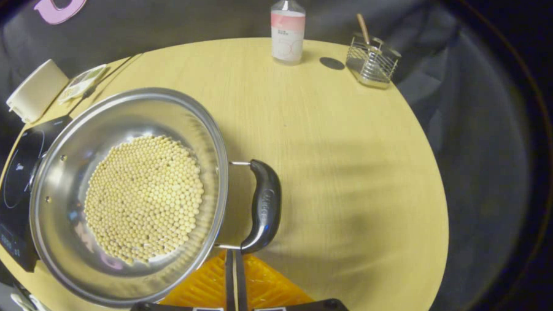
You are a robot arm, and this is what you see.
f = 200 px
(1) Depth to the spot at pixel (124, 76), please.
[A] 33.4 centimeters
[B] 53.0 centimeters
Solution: [A] 33.4 centimeters
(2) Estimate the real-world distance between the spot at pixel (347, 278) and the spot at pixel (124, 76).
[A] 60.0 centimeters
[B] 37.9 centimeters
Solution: [A] 60.0 centimeters
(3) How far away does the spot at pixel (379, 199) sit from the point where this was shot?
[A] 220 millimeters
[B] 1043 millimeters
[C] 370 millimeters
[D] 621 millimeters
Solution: [A] 220 millimeters
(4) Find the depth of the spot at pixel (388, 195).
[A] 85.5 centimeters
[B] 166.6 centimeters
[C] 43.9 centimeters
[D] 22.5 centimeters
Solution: [D] 22.5 centimeters
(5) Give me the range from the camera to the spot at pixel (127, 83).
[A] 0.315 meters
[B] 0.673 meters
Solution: [A] 0.315 meters
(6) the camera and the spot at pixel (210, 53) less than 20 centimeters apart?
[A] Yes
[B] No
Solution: [B] No
